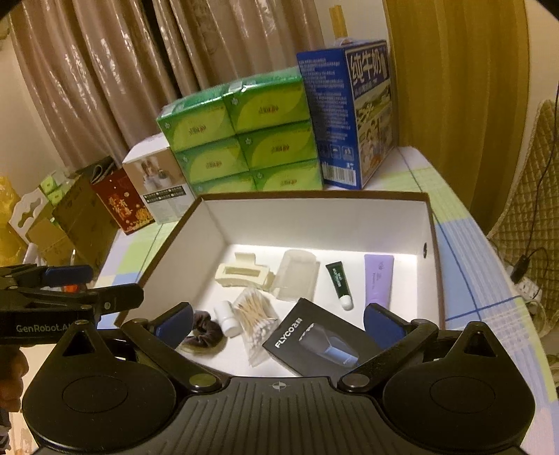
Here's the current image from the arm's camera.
i need the depth for pixel (217, 149)
Answer in meters. Round it. Tell me briefly.
Maybe 0.45 metres.
is pixel (96, 333) further away than 0.03 metres from cam
Yes
Okay, pixel (417, 53) versus pixel (169, 279): which one's closer to the camera? Answer in a sentence.
Pretty sure it's pixel (169, 279).
I'm trying to figure out if pixel (149, 67) or pixel (248, 221) is closer to the camera. Which? Tell me briefly.
Pixel (248, 221), I think.
distance from camera to pixel (327, 246)? Answer in meters. Round it. Answer in a sentence.
Pixel (327, 246) sits about 0.40 metres away.
